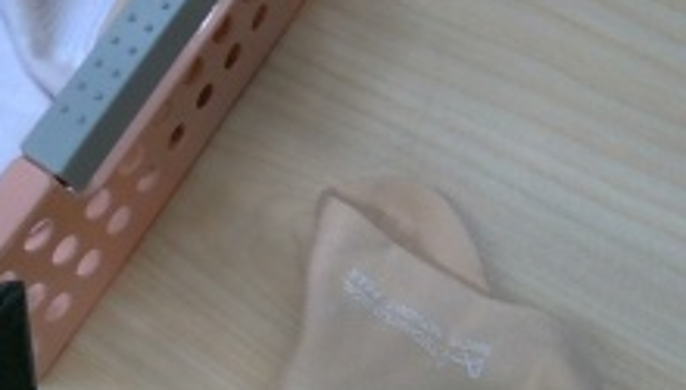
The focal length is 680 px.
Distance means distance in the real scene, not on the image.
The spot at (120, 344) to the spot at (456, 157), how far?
4.7 inches

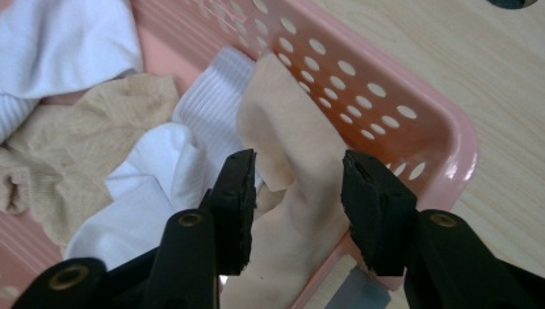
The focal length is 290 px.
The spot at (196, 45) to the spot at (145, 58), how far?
1.4 inches

